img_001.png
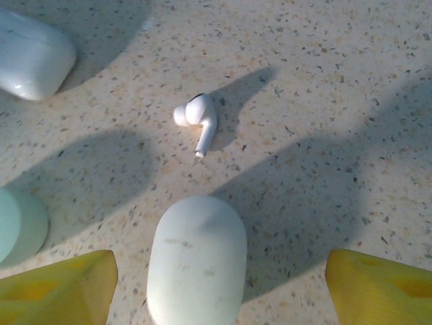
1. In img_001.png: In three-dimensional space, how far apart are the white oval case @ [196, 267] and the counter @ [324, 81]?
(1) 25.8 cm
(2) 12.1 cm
2
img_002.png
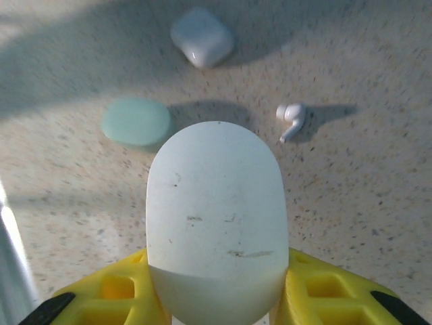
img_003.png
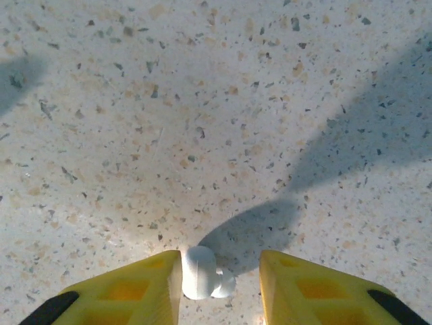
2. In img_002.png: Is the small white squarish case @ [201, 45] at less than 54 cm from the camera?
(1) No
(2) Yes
2
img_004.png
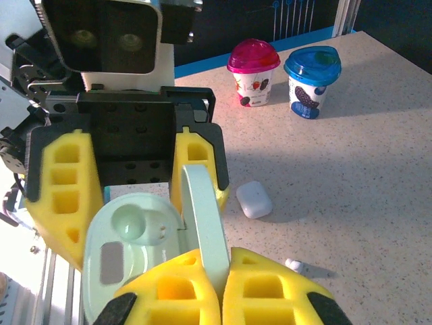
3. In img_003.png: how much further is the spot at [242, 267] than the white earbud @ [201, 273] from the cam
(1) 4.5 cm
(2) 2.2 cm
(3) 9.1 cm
2
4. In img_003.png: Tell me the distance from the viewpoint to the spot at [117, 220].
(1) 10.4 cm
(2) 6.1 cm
1
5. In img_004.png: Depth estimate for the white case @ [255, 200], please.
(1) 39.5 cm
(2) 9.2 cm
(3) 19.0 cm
1
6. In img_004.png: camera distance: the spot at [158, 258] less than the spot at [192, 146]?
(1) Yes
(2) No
1
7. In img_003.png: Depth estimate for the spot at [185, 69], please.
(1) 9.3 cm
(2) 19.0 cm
1
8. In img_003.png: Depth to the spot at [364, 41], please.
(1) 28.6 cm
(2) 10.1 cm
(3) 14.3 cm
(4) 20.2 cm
2
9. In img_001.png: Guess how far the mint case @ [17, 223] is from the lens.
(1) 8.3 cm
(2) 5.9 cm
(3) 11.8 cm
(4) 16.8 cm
3
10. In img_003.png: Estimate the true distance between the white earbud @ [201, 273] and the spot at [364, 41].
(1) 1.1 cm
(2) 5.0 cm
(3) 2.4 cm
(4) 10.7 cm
4
